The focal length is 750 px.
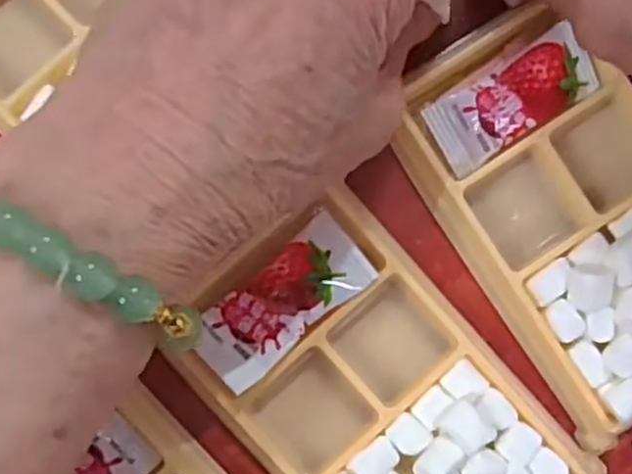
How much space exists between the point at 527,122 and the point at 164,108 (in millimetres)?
122

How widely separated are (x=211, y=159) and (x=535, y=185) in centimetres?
12.1

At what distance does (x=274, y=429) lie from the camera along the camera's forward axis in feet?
0.774

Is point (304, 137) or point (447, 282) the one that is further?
point (447, 282)

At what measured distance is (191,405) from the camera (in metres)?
0.238

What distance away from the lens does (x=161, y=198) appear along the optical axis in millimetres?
165

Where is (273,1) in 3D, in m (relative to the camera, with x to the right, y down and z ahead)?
(-0.009, -0.050, 0.168)

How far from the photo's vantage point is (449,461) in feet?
0.718

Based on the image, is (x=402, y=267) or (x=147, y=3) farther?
(x=402, y=267)

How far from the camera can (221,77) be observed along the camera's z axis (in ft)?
0.552

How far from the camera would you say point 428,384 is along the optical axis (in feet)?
0.754

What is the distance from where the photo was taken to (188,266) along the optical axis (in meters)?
0.171

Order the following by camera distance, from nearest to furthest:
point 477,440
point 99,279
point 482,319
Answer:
point 99,279 → point 477,440 → point 482,319

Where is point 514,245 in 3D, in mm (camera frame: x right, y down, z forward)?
(65, 3, 241)

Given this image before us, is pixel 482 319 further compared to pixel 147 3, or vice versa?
pixel 482 319

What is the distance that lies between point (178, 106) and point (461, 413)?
120mm

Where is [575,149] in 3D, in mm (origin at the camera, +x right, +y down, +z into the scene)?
(87, -29, 246)

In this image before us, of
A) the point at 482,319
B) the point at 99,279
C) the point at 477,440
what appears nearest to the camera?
the point at 99,279

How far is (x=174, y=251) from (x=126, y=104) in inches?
1.31

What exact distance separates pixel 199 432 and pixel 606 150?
0.160 metres

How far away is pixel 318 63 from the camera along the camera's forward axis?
169mm

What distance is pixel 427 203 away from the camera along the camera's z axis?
0.242 metres

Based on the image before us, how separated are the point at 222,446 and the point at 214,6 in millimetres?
134
